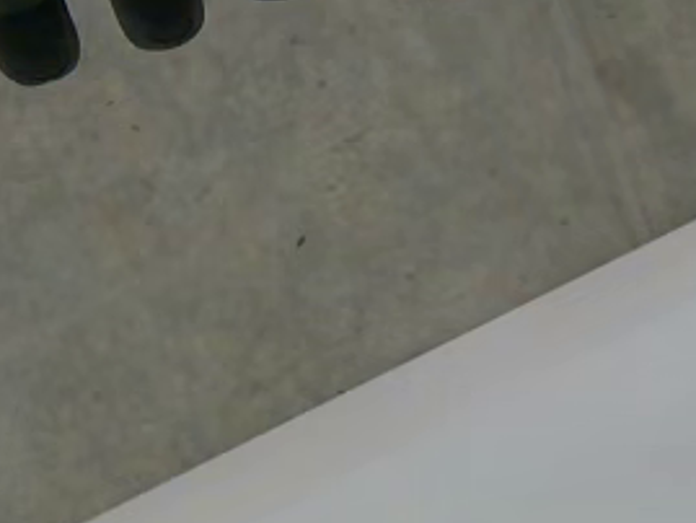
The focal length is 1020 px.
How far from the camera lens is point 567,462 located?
378 millimetres

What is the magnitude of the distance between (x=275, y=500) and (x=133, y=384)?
17.3 cm

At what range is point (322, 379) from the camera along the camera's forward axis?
65.7 centimetres

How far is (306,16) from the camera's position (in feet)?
2.09

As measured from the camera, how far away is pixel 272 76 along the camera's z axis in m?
0.64

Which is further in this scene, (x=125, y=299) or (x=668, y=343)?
(x=125, y=299)

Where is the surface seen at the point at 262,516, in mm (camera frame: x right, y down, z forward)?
(-41, 124, 493)

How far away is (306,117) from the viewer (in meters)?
0.64

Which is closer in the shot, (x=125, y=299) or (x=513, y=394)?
(x=513, y=394)

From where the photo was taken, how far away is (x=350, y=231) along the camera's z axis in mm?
651

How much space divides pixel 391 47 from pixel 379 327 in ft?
0.57

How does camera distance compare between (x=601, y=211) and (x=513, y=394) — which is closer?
(x=513, y=394)

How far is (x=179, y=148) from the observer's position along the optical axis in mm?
635

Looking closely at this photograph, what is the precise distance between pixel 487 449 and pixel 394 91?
28.5 cm

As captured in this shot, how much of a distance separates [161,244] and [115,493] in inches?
6.27

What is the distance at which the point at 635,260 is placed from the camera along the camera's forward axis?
2.096 ft

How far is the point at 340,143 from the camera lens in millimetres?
646

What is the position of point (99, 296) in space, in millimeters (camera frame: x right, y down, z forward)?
(-149, 22, 638)

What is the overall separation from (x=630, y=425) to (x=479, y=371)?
0.18 m

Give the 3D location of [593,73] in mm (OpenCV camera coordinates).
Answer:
(160, -122, 660)

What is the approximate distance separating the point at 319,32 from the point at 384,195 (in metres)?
0.10
